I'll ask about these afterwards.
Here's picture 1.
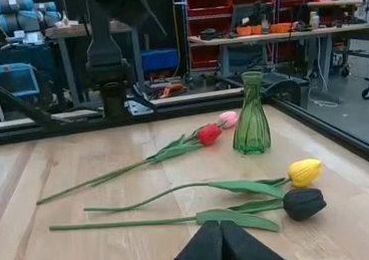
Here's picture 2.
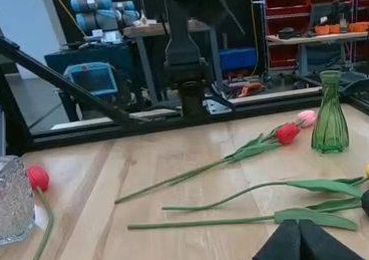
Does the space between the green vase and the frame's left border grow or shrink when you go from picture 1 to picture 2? grow
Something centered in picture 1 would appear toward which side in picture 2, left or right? right
